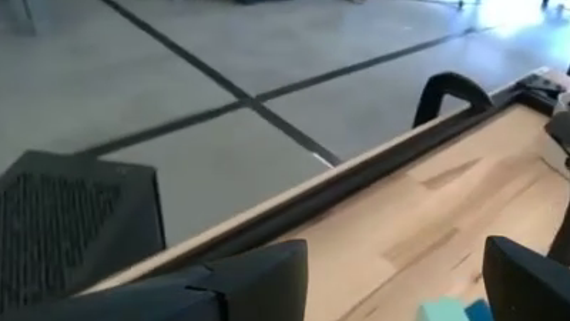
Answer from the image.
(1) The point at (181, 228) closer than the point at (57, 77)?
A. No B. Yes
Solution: B
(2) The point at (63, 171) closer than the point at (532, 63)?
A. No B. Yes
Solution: B
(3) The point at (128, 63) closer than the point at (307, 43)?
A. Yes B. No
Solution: A
